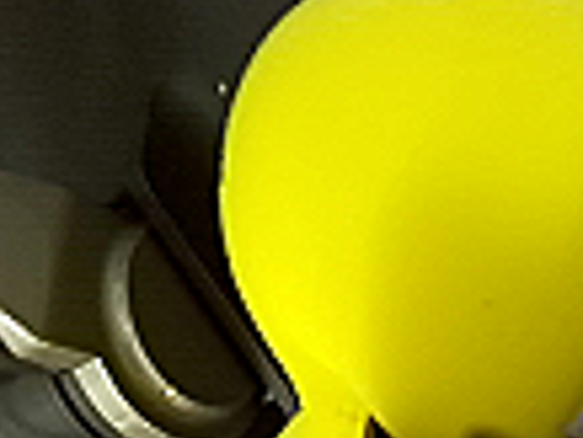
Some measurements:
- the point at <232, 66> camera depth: 9.5 inches.
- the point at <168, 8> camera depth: 9.8 inches.
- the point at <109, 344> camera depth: 7.9 inches.
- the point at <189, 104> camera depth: 9.8 inches.
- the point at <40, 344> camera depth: 7.3 inches.
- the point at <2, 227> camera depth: 7.6 inches.
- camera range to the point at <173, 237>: 9.1 inches.
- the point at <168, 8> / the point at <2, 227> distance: 5.4 inches.
